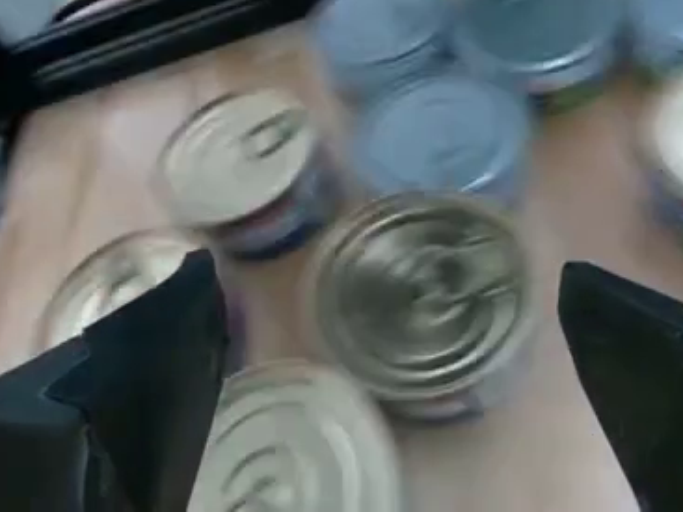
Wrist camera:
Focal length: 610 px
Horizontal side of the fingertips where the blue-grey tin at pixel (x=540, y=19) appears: right
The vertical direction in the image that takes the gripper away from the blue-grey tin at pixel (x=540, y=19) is down.
